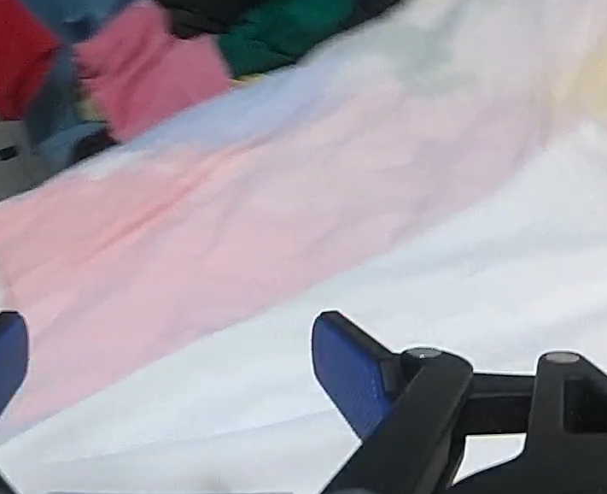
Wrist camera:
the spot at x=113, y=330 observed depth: 40 centimetres
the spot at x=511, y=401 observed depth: 9 centimetres
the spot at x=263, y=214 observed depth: 46 centimetres
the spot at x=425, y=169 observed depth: 44 centimetres
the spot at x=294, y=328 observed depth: 35 centimetres
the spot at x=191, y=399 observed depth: 33 centimetres
